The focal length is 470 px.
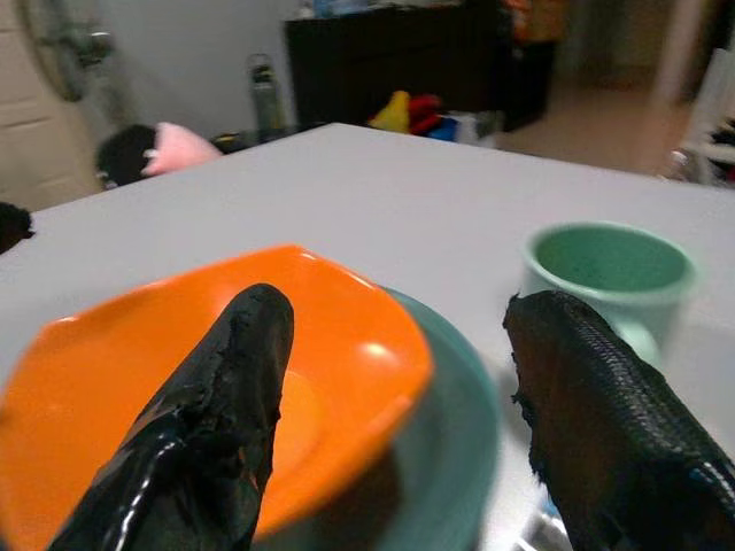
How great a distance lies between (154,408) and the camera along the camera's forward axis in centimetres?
6.1

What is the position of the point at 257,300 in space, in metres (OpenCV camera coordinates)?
(-0.021, 0.006, 0.090)

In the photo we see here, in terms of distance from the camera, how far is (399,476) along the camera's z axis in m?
0.21

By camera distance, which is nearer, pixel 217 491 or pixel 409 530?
pixel 217 491

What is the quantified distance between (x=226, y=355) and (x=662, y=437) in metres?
0.06

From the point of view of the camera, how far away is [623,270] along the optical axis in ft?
0.89

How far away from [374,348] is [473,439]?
0.06 m

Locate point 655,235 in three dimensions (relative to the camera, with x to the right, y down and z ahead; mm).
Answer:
(160, -20, 258)

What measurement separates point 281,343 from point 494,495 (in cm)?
15.9

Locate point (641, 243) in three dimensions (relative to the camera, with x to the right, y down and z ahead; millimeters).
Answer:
(155, -16, 262)

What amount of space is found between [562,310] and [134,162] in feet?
3.23

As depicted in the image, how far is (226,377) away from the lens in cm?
6.7

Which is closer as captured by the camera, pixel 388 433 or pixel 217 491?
pixel 217 491

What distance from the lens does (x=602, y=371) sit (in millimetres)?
68

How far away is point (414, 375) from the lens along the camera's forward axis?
7.81 inches

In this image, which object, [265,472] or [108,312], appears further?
[108,312]

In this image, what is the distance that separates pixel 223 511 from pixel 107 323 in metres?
0.23

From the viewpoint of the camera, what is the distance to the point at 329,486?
158mm

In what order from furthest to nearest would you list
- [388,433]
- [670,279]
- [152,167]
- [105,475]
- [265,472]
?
[152,167] > [670,279] > [388,433] > [265,472] > [105,475]

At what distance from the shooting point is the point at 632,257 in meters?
0.27

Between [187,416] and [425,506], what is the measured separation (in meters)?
0.16

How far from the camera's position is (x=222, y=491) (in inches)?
2.44

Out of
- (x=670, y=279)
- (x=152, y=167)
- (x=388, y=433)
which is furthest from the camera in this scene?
(x=152, y=167)
